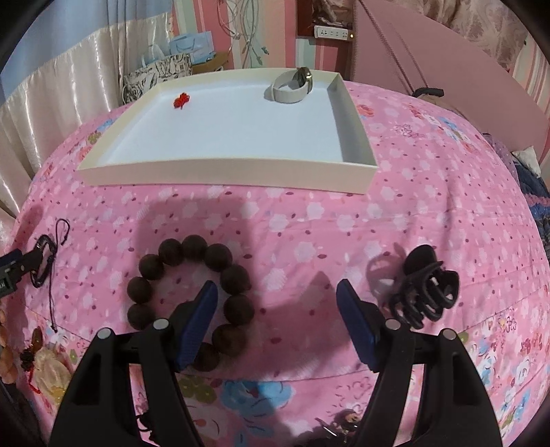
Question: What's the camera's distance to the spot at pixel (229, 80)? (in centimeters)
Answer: Depth: 29.4 centimeters.

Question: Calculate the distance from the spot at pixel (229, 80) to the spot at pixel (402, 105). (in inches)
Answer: It comes to 11.6 inches.

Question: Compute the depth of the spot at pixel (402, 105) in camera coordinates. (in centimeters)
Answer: Looks like 26.2 centimeters.

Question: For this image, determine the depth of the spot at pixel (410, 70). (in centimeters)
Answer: 59.2 centimeters or so.

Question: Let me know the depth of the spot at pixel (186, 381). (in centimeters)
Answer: It's about 9.9 centimeters away.

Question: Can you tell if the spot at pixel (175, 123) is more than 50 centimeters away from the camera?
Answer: no

